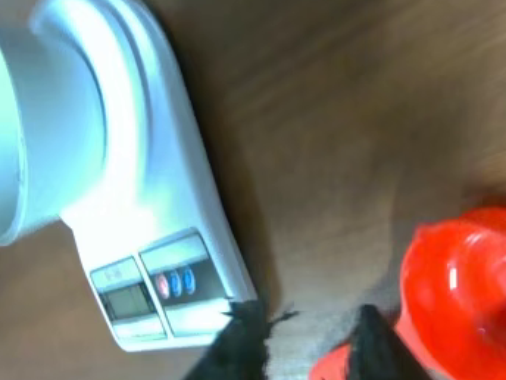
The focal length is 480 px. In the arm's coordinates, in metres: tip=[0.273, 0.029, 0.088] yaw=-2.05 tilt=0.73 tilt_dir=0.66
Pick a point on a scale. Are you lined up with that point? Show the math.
Scale: at (143, 217)
Going straight down, the gripper lands at: (471, 231)
Offset right in the image ≈ -0.187 m
Offset up in the image ≈ -0.029 m, ignoring height (the point only appears above the landing spot because of the viewpoint)
Image right, in the arm's axes = (cos(yaw), sin(yaw)) = (cos(-2.05), sin(-2.05)) = (-0.461, -0.887)
Image up, in the arm's axes = (-sin(yaw), cos(yaw)) = (0.887, -0.461)
Move = offset right × image right + offset up × image up = -0.187 × (-0.461, -0.887) + (-0.029) × (0.887, -0.461) = (0.060, 0.179) m
New position = tip + move = (0.273, 0.029) + (0.060, 0.179) = (0.333, 0.208) m
Distance to move = √(0.060² + 0.179²) = 0.189 m
Lined up (within 0.02 m)? 0.189 ≥ 0.02, so no
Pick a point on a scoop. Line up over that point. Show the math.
Scoop: at (499, 320)
Going straight down, the gripper lands at: (471, 231)
Offset right in the image ≈ 0.007 m
Offset up in the image ≈ -0.033 m
Image right, in the arm's axes = (cos(yaw), sin(yaw)) = (cos(-2.05), sin(-2.05)) = (-0.461, -0.887)
Image up, in the arm's axes = (-sin(yaw), cos(yaw)) = (0.887, -0.461)
Move = offset right × image right + offset up × image up = 0.007 × (-0.461, -0.887) + (-0.033) × (0.887, -0.461) = (-0.032, 0.009) m
New position = tip + move = (0.273, 0.029) + (-0.032, 0.009) = (0.241, 0.038) m
Distance to move = √((-0.032)² + 0.009²) = 0.033 m
Lined up to begin with (within 0.02 m)? 0.033 ≥ 0.02, so no
